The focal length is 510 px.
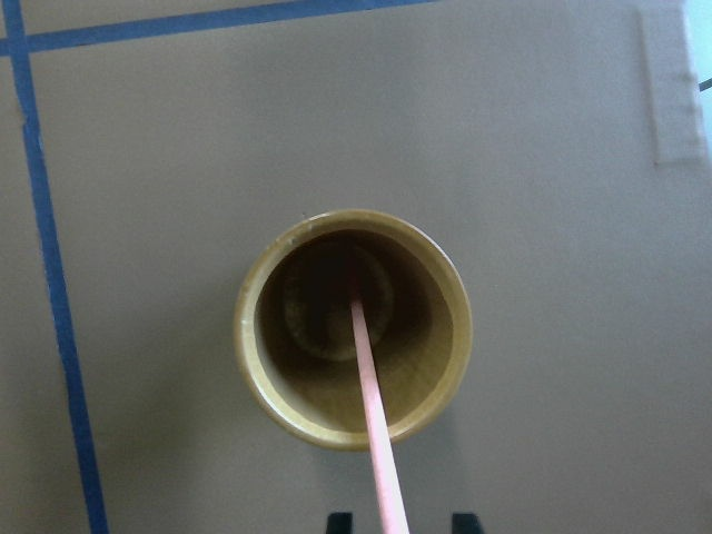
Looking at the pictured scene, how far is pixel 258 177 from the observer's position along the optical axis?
0.302 m

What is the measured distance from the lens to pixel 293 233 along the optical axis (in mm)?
176

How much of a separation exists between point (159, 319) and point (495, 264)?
20.1 cm

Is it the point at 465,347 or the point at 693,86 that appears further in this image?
the point at 693,86

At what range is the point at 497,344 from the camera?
31.2cm

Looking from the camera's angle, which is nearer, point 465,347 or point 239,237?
point 465,347

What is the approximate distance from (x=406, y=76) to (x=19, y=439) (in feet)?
1.008

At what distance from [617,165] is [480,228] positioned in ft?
0.313

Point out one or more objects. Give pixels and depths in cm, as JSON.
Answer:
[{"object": "chopstick", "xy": [369, 391], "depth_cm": 18.5}, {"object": "tan cup", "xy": [245, 333], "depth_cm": 17.3}]

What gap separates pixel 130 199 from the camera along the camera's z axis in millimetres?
296

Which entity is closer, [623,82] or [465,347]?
[465,347]

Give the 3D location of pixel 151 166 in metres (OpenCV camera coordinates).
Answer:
(-0.119, -0.057, 0.297)

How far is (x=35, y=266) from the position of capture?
0.292 meters

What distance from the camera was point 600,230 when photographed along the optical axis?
316mm

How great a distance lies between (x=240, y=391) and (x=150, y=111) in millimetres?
170

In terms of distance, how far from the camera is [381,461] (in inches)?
6.04

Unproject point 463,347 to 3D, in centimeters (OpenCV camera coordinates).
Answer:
(3.8, 2.9, 18.3)

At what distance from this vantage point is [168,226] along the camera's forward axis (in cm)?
29.8
